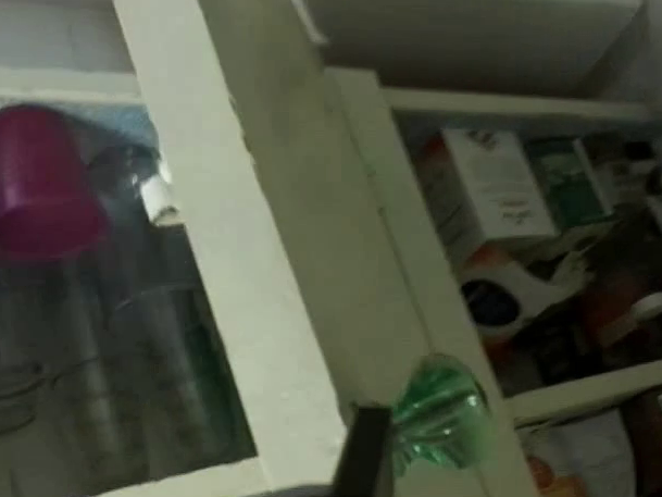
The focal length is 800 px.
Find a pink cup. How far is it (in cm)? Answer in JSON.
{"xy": [38, 186], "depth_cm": 51.5}
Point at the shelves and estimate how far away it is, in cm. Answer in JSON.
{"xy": [636, 380], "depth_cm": 76.4}
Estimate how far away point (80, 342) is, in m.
0.657
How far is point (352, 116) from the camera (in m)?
0.708
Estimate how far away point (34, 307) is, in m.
0.618
